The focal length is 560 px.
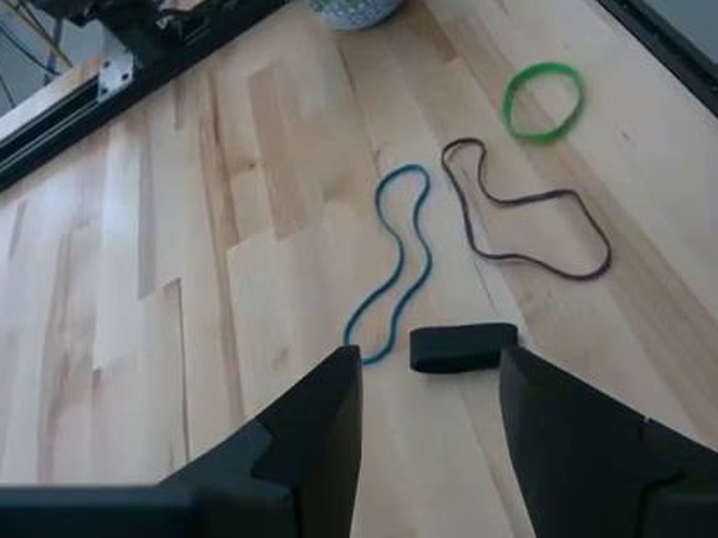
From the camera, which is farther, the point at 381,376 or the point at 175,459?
the point at 175,459

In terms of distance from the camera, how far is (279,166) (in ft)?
1.482

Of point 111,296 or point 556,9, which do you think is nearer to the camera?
point 556,9

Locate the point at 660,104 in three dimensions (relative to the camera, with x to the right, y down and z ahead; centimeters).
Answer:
(17.4, -9.5, 31.6)

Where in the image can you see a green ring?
[542, 99]

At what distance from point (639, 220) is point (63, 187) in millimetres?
559

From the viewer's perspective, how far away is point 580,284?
0.939ft

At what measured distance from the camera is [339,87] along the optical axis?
0.465 metres

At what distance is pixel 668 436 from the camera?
68mm

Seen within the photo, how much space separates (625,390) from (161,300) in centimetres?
33.2

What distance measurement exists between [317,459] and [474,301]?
25.5 centimetres

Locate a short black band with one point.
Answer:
(462, 346)

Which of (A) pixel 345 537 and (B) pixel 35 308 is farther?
(B) pixel 35 308

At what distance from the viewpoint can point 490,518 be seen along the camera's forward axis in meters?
0.252

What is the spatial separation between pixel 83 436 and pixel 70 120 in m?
0.395

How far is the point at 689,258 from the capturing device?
0.266 metres

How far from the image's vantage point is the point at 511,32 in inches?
15.88

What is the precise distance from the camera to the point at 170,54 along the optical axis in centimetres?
59.9

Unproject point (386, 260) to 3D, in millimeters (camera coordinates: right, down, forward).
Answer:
(18, -5, 354)
